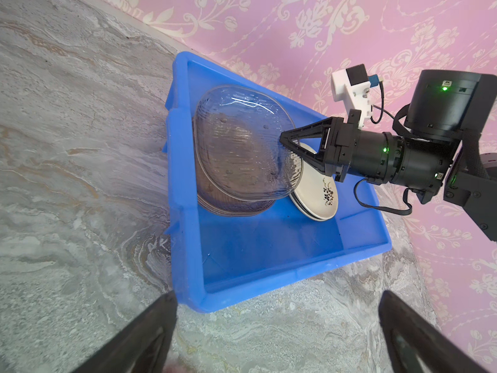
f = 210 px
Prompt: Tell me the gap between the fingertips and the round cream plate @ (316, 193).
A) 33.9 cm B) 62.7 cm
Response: A)

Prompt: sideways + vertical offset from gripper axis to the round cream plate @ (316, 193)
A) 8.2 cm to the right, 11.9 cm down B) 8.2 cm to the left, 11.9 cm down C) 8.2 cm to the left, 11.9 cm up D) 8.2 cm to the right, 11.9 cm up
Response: A)

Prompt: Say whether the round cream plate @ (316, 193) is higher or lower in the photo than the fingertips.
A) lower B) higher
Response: B)

